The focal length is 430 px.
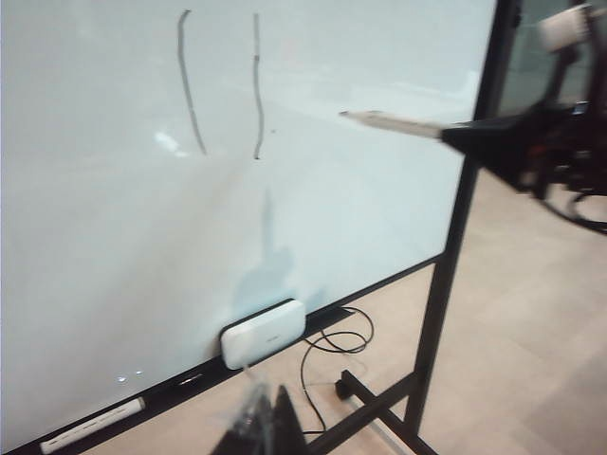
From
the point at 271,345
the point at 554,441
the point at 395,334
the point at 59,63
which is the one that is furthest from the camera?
the point at 395,334

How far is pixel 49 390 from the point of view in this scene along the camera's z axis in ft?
1.488

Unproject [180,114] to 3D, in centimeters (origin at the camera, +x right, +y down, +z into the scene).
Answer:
(-12.9, -11.2, 42.4)

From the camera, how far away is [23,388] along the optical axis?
1.426 feet

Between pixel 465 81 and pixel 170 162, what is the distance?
0.490m

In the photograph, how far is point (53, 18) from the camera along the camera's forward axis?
0.332m

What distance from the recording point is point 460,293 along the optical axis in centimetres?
188.0

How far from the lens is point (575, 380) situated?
1460 millimetres

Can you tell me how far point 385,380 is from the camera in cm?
143.7

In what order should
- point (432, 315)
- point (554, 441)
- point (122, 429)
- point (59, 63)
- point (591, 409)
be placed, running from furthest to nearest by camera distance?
point (591, 409) → point (554, 441) → point (432, 315) → point (122, 429) → point (59, 63)

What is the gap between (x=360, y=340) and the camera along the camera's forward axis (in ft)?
5.253

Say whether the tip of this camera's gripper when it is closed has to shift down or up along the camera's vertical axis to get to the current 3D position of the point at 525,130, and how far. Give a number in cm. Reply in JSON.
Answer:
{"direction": "up", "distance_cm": 11.0}

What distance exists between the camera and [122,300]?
465mm

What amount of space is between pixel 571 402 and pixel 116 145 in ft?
5.059

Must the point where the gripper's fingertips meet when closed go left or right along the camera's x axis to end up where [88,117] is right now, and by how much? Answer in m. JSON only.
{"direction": "left", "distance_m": 0.184}

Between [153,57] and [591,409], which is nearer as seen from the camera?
[153,57]

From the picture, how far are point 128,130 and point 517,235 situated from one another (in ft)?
7.700

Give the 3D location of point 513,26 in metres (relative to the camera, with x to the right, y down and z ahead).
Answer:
(0.310, -0.311, 0.664)

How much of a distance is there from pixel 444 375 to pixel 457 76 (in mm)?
1105

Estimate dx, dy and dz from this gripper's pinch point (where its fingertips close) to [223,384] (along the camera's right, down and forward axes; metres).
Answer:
(-0.279, 0.471, 1.313)

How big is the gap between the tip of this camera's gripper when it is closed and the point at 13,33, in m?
0.360

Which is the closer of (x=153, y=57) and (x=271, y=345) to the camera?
(x=153, y=57)

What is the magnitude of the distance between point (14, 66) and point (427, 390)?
1042mm

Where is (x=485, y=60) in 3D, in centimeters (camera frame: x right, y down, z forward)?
(27.8, -27.1, 69.5)

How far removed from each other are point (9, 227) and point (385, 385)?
4.180ft

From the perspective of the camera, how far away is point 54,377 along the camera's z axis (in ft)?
1.481

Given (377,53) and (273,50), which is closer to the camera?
(273,50)
